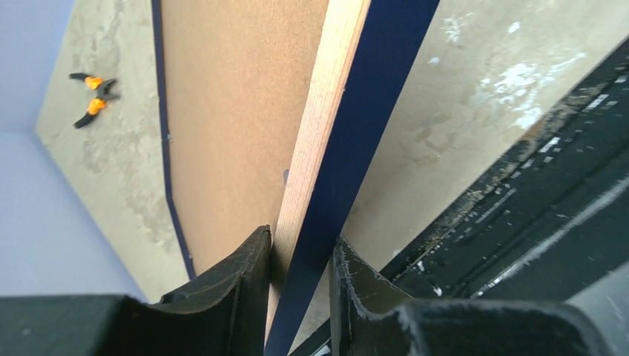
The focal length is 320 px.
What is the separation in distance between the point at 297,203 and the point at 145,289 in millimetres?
574

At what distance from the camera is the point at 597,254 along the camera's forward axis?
269mm

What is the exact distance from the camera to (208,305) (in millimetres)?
63

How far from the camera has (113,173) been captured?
571 millimetres

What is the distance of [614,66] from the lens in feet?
0.837

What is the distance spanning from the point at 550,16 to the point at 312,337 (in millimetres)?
426

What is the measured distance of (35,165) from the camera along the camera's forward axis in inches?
25.42

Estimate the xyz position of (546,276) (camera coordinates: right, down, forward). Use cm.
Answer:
(20.7, 8.7, 28.8)

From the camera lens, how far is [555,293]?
11.26 inches

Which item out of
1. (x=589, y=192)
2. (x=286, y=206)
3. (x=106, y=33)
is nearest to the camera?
(x=286, y=206)

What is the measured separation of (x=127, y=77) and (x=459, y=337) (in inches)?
24.64

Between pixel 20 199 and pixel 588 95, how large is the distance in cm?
84.1

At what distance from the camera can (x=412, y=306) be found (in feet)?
0.110

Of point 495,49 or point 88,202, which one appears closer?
point 495,49

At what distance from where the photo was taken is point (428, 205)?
330mm

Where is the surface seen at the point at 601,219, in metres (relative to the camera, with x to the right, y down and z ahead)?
(0.238, 0.033, 0.266)

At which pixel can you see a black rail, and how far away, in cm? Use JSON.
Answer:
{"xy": [519, 192], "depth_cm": 29.4}

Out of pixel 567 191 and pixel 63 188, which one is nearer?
pixel 567 191
